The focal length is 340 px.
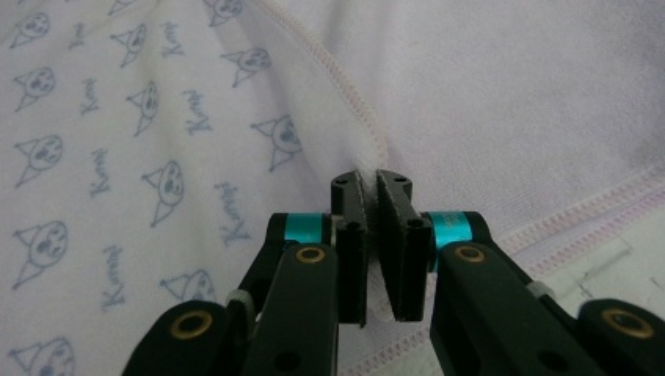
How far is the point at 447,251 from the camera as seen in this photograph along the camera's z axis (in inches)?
2.75

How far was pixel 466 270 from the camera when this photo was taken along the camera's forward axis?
0.211 feet

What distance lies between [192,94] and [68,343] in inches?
4.75

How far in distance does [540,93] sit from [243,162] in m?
0.139

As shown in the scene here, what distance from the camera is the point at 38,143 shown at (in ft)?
0.585

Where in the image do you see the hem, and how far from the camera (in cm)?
[369, 126], 13.7 cm

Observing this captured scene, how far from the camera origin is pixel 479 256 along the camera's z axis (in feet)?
0.226

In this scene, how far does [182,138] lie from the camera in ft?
0.531

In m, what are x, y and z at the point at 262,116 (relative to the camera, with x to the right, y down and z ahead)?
(-0.034, -0.035, 0.166)

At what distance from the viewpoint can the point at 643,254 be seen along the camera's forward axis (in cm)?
11.9

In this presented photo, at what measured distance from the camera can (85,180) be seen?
6.58 inches

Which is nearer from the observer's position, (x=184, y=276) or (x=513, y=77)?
(x=184, y=276)

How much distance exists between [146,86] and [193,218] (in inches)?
3.59

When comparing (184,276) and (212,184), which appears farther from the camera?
(212,184)

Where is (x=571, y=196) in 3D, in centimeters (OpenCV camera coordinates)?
(9.6, 0.4, 13.5)

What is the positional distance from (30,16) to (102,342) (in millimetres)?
231

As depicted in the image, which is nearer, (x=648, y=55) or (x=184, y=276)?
(x=184, y=276)

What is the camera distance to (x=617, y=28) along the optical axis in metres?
0.162
